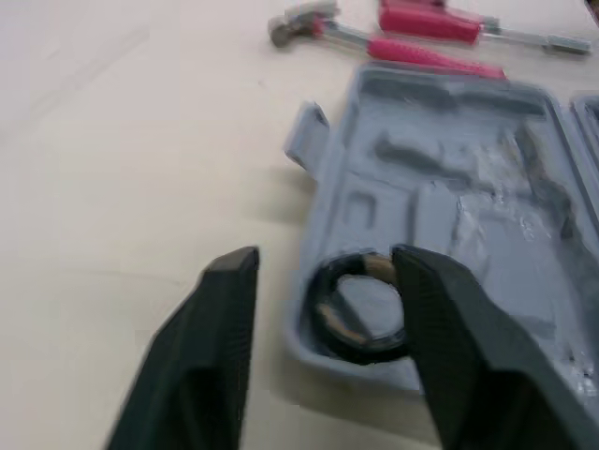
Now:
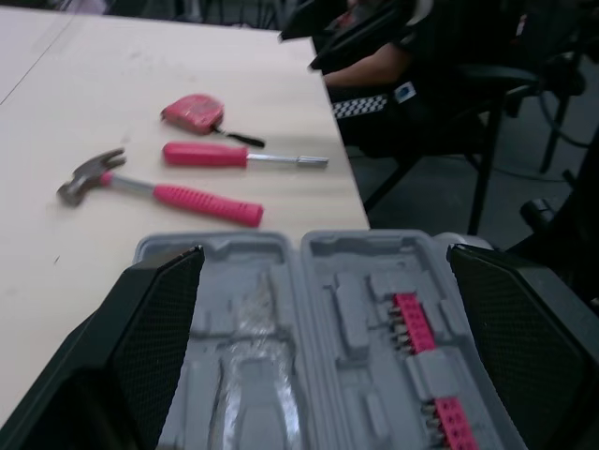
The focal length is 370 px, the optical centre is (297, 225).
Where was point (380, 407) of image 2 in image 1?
out of view
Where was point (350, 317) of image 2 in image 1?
out of view
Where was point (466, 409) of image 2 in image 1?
out of view
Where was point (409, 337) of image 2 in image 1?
out of view
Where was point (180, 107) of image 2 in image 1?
out of view
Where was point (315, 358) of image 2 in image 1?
out of view
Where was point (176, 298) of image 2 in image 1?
on the gripper
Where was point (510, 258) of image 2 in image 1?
on the gripper
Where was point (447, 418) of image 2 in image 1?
out of view
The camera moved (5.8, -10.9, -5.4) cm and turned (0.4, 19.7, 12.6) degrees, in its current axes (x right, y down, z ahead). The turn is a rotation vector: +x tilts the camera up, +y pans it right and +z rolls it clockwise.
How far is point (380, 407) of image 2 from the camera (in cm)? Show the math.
Match in image 1: out of view, so can't triangulate
Estimated depth: about 23.0 cm
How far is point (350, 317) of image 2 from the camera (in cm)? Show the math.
Match in image 1: out of view, so can't triangulate
Estimated depth: about 26.5 cm
